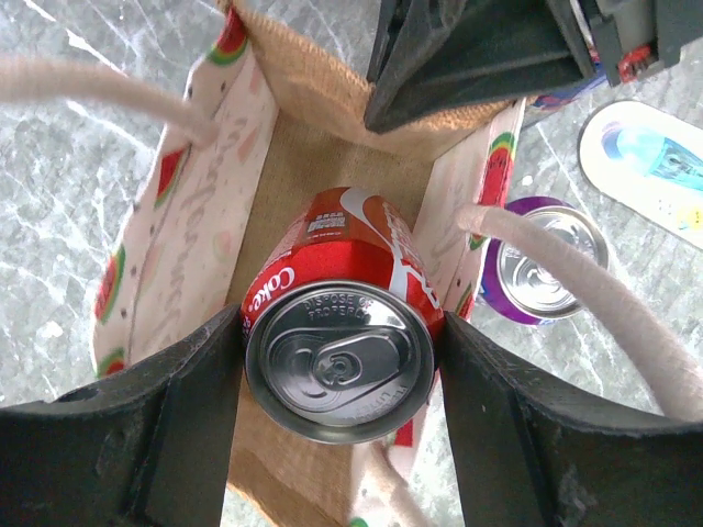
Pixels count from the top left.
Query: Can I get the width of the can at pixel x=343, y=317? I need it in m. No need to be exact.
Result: About 0.06 meters.
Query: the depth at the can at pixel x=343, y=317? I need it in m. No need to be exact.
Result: About 0.12 meters.
